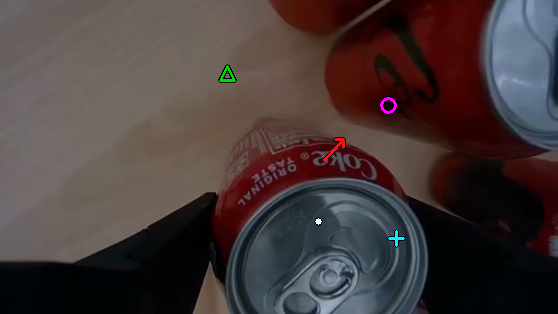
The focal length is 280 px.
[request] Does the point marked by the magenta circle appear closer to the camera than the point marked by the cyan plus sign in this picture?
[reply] No.
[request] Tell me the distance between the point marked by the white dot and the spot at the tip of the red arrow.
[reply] 4.9 inches.
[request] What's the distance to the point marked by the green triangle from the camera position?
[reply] 6.8 inches.
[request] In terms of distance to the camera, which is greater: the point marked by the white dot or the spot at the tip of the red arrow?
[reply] The spot at the tip of the red arrow.
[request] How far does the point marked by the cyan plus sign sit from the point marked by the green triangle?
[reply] 5.4 inches.
